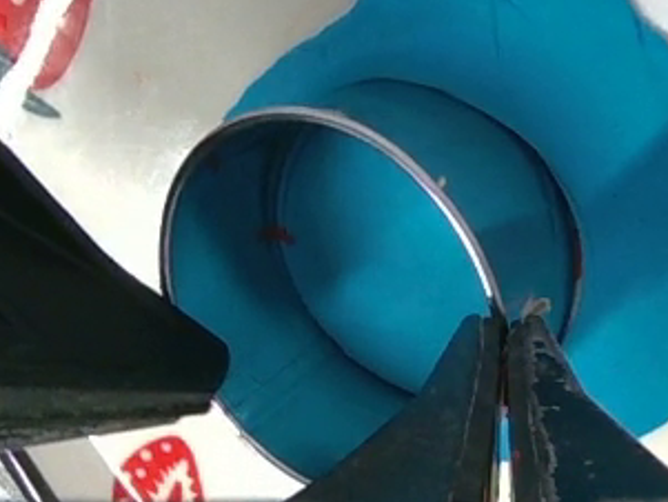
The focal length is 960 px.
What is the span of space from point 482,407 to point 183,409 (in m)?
0.077

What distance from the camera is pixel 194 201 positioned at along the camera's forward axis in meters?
0.174

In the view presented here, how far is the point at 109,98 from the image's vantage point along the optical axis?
0.217 meters

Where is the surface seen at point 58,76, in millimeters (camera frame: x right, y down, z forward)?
(-59, -39, 224)

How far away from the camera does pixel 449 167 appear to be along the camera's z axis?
5.62 inches

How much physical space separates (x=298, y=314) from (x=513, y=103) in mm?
65

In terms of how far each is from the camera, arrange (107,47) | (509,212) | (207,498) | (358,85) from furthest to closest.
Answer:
1. (207,498)
2. (107,47)
3. (358,85)
4. (509,212)

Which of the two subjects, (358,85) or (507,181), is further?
(358,85)

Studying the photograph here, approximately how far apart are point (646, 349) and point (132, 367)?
3.35 inches

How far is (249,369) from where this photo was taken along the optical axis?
0.187m

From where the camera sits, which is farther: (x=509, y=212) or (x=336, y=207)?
(x=336, y=207)

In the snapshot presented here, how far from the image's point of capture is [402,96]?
0.522 ft

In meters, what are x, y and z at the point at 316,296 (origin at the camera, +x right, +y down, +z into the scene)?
(-0.003, 0.009, 0.194)

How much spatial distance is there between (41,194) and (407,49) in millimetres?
64

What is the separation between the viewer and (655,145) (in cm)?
14.5

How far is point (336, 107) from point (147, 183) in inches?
3.07

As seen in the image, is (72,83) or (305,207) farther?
(72,83)

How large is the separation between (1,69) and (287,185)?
0.283 ft

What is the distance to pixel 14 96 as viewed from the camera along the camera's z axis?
23.4 cm

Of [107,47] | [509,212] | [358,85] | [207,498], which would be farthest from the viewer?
[207,498]

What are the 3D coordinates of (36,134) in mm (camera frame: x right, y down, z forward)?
(-67, -27, 235)

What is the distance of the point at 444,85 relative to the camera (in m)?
0.163

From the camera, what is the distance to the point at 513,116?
15.6 centimetres
